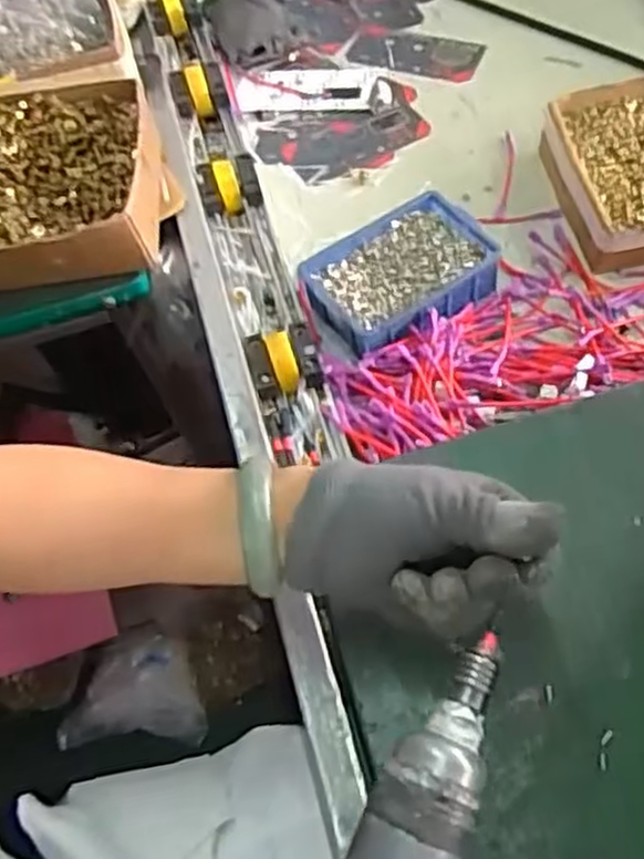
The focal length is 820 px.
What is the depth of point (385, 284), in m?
0.67
